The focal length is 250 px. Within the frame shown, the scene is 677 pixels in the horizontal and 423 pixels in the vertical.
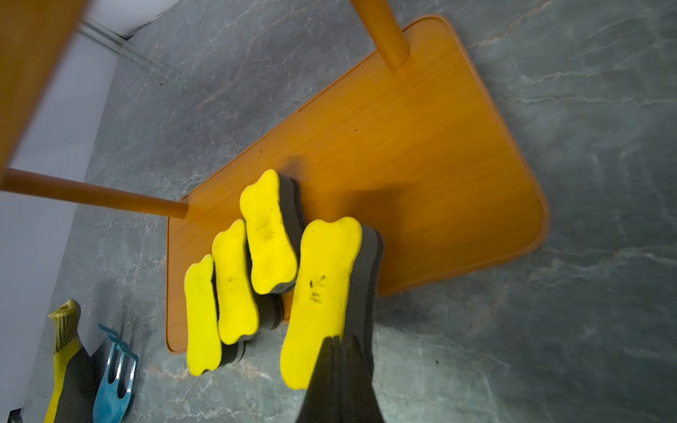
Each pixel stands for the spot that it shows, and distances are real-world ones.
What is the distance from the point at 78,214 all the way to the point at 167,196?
1.151ft

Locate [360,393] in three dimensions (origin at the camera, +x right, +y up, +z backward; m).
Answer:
(0.006, -0.046, -0.069)

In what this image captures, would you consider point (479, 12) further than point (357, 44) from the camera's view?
No

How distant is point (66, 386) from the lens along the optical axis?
0.918ft

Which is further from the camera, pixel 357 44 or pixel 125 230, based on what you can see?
pixel 125 230

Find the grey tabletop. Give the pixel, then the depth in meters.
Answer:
(559,341), 0.101 meters

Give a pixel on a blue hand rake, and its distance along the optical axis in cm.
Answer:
[114, 388], 27.2 cm

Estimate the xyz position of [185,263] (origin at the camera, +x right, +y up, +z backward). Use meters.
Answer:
(-0.144, -0.045, -0.237)

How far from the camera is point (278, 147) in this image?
19.9 centimetres

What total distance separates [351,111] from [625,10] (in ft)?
0.428

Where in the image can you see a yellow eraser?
(320, 287)

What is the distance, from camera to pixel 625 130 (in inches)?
4.02

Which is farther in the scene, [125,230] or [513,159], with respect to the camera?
[125,230]

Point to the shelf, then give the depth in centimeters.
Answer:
(423, 158), 13.6 centimeters

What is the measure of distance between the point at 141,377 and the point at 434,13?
1.285 feet

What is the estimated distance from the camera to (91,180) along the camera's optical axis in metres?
0.478

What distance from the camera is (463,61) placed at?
13.5 centimetres

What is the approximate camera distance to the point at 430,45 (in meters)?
0.147

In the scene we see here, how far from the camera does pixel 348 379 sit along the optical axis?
76 mm

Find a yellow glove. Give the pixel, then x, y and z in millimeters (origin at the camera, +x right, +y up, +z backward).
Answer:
[64, 341], at (-317, -140, -290)

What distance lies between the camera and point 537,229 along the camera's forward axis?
0.107 m

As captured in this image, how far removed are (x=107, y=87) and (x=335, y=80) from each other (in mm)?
623
